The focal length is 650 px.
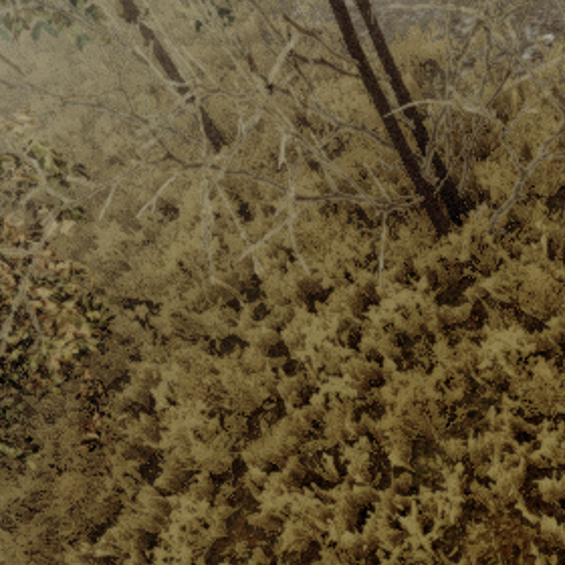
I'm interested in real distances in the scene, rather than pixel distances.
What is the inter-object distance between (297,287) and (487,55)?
2.78 m

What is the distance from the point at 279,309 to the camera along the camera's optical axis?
669 centimetres

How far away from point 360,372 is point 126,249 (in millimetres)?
3763

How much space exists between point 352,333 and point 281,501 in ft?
6.16

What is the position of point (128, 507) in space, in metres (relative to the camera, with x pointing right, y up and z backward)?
(-1.34, -2.03, -5.92)

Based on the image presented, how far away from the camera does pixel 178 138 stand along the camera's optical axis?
13.4 ft

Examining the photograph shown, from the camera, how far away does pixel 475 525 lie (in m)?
4.45

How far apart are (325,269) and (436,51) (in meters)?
3.30

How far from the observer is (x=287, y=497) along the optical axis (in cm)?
472

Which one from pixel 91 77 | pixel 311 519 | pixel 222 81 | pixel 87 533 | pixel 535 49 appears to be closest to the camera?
pixel 311 519

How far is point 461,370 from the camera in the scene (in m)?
5.22

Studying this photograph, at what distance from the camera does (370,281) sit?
6.26 meters

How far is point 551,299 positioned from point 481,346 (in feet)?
2.48

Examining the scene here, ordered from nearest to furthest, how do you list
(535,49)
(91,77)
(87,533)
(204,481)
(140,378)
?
(204,481), (87,533), (140,378), (535,49), (91,77)

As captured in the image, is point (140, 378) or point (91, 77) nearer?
point (140, 378)

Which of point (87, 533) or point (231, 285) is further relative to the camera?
point (231, 285)

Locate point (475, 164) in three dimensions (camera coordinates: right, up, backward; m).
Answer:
(1.96, 1.18, -6.46)

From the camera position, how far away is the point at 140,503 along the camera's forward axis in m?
5.86

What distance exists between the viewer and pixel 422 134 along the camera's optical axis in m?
5.98

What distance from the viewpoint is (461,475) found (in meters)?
4.34

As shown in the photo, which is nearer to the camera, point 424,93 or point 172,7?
point 424,93

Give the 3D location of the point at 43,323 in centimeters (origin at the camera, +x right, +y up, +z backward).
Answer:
(-188, -38, -576)

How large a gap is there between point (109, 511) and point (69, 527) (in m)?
0.36
